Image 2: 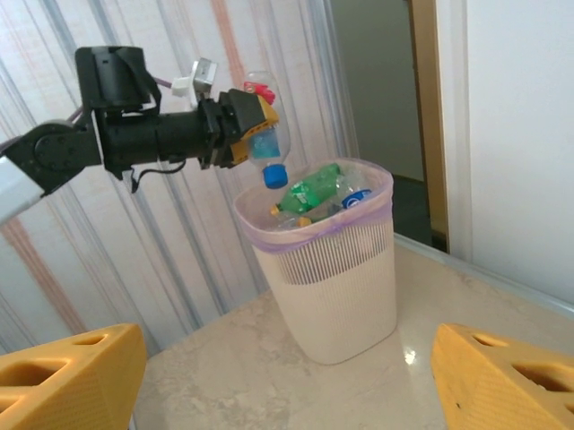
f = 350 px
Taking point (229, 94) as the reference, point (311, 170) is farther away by 0.304 m.
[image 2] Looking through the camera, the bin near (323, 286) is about 0.548 m away.
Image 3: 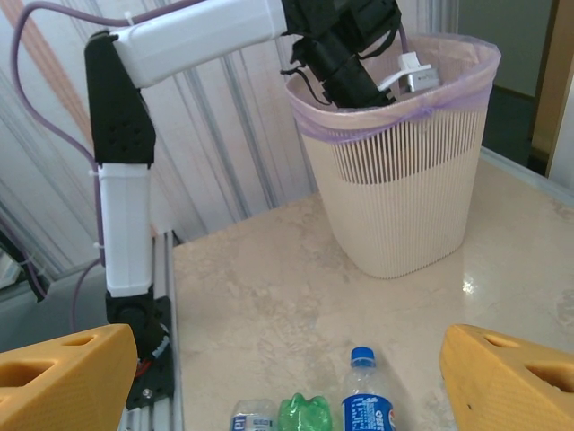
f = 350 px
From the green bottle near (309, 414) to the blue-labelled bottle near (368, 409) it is 0.065 m.
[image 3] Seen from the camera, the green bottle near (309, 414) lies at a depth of 0.390 m.
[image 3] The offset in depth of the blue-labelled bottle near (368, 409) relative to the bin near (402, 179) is -0.072 m.
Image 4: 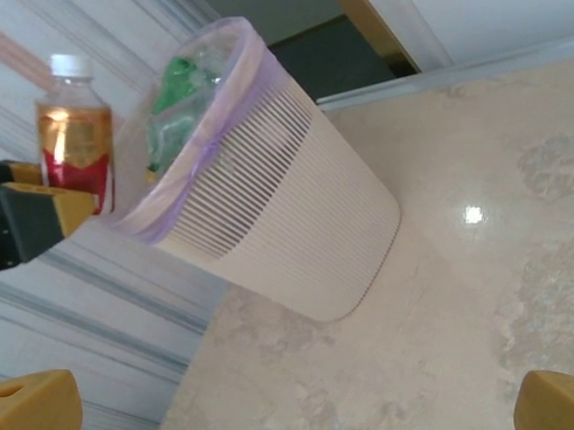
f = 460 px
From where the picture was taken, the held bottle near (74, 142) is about 0.375 m away.
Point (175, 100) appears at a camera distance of 0.561 m.
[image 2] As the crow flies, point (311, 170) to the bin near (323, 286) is 0.268 m.
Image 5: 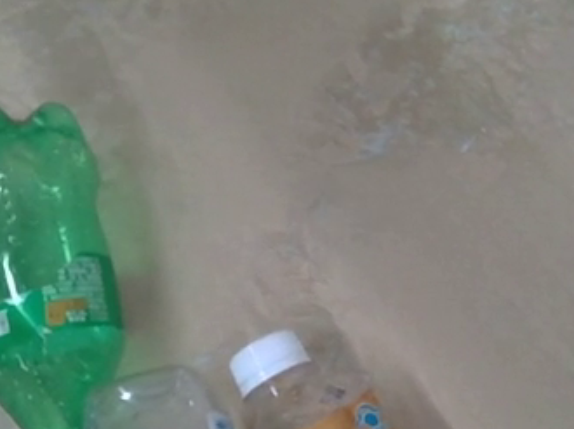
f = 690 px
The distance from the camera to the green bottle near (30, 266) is 0.270 m.
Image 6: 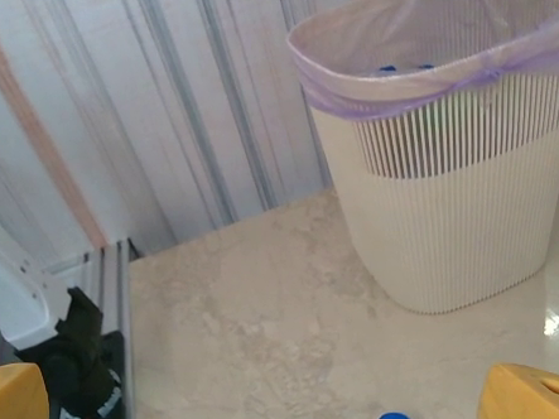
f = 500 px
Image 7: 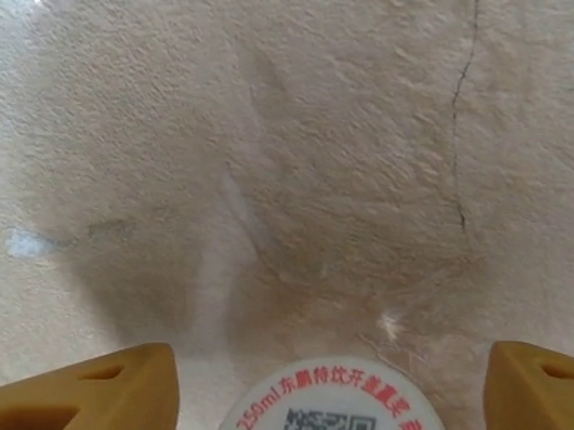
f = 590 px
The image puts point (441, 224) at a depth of 0.082 m.
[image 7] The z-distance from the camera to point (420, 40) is 0.063 m.
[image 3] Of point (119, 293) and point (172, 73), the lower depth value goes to point (172, 73).
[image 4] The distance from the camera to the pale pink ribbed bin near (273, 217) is 0.454 m.
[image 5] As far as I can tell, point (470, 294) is 0.304 m from the camera.
